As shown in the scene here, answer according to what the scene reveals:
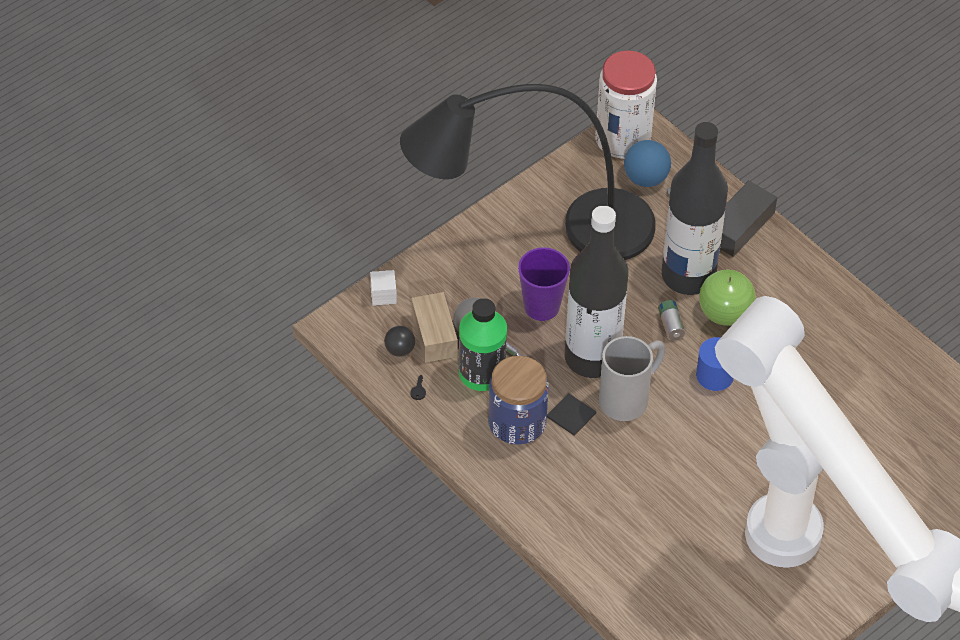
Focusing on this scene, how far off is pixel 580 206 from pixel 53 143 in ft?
5.30

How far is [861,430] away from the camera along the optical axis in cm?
362.3

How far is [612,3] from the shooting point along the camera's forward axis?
5361mm

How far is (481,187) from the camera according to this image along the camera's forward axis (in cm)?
507.5

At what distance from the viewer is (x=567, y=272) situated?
3665mm

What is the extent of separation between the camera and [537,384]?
3.53m

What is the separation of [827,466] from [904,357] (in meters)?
0.51

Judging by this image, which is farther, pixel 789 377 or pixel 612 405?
pixel 612 405

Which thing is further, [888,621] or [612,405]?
[888,621]

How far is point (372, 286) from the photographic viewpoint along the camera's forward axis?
3714 mm

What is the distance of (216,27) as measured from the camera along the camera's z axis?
5.31m

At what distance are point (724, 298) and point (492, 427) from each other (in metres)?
0.36

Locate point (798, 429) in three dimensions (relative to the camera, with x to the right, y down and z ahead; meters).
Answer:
(0.378, 0.130, 3.238)

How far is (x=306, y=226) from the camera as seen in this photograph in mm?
5013

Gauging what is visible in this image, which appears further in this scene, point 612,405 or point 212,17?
point 212,17

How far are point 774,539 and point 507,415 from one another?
1.245 ft

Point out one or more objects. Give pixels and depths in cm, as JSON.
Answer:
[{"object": "block", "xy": [745, 216], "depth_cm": 379.1}]

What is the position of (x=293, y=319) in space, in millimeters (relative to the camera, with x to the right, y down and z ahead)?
(-334, -1, 4885)
